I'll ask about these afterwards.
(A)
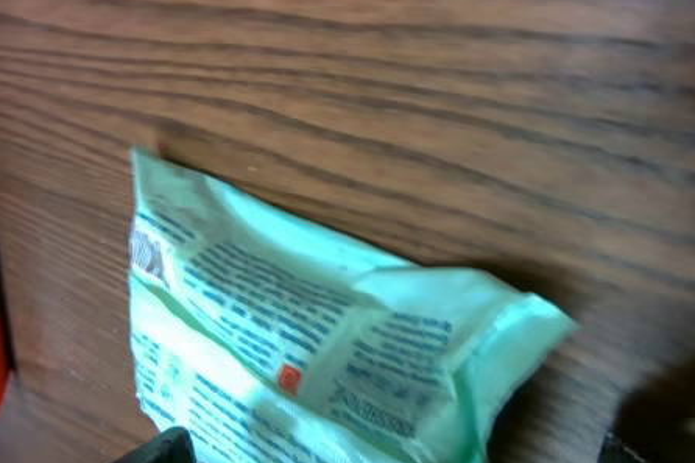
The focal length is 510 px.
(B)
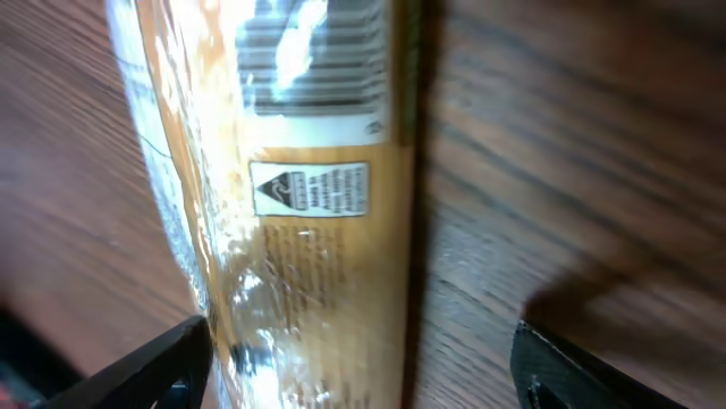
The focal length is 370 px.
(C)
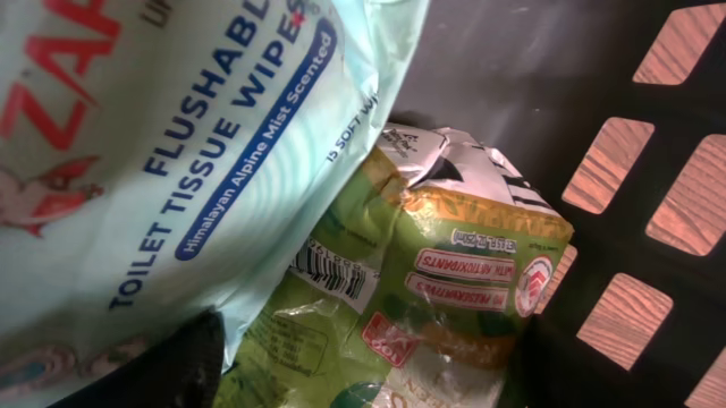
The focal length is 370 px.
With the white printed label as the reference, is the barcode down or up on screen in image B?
up
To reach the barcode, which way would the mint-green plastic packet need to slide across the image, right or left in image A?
left
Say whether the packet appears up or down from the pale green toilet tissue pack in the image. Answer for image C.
down
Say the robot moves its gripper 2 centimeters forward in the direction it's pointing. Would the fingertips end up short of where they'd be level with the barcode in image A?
yes
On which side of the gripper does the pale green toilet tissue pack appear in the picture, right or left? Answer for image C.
left
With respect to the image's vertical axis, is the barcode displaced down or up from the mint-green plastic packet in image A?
up
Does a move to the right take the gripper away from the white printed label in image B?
yes
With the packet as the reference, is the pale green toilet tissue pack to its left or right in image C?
left
